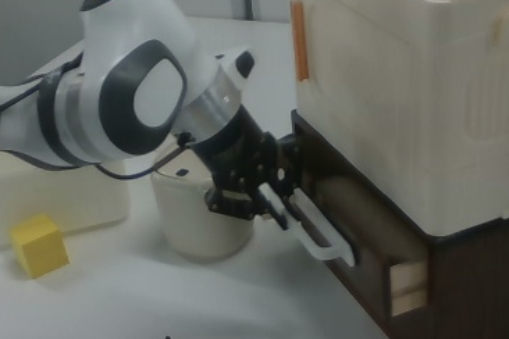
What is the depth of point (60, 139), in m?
0.80
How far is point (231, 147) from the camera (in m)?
0.89
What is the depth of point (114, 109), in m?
0.76
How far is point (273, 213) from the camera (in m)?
0.98
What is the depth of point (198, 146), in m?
0.90
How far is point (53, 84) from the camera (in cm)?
80.6
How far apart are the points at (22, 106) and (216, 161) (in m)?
0.21
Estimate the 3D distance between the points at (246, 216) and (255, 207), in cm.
1.4
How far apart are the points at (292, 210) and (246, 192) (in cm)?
6.9
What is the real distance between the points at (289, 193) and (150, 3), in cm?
29.3
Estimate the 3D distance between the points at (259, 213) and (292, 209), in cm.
4.0
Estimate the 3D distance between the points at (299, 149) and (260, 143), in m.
0.05
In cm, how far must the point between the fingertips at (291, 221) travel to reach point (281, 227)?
1.9
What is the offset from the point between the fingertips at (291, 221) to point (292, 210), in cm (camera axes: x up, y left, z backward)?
1.3, 0.0, 2.2
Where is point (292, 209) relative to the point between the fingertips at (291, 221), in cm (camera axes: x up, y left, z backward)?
1.5, 0.0, 2.3
